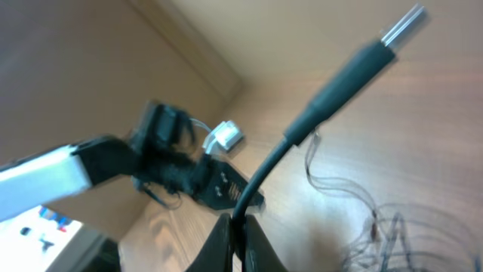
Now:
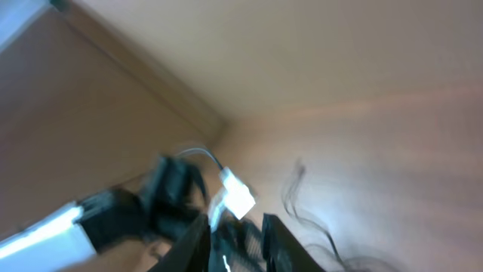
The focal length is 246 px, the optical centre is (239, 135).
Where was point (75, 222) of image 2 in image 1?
moved
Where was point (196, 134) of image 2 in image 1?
[210, 90]
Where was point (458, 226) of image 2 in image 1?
out of view
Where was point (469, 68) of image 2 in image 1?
out of view
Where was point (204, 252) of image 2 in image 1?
on the gripper
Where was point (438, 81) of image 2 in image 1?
out of view
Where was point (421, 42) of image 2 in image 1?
out of view
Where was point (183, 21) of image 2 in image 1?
out of view
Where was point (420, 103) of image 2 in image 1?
out of view
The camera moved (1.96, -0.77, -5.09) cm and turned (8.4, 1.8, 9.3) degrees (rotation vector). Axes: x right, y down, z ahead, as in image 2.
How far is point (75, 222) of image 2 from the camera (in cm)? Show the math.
Match in image 1: it moved, so can't triangulate
Depth by eye ≈ 28.7 cm
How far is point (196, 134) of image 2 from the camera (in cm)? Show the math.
Match in image 1: (210, 90)
Lens distortion: small
Corrected for the turn = (210, 90) rotated by (-8.4, -1.8, -9.3) degrees = (199, 132)
Shift in x = 199 - 196 = 3 px, too small to triangulate
Depth by eye ≈ 103.1 cm
